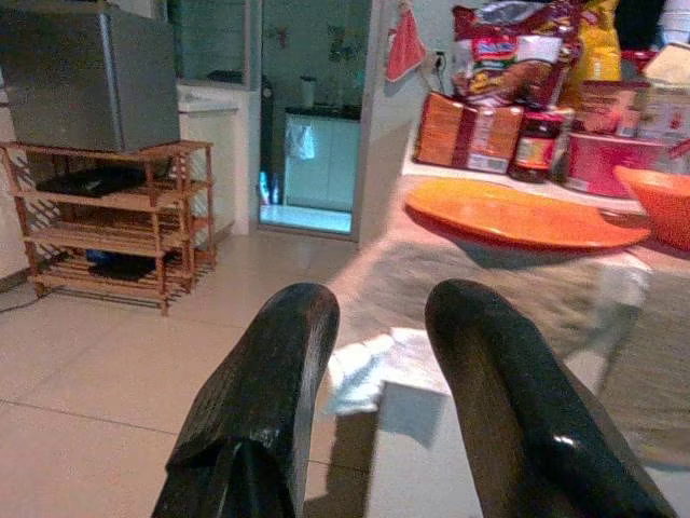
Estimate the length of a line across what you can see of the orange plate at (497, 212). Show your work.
Actual size ≈ 21.5 cm
Edges: (408, 192), (631, 244)
Apparent size = √((631 − 408)² + (244 − 192)²) = 229 px
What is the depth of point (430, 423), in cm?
45.2
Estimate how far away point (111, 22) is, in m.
1.193
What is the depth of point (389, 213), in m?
0.447
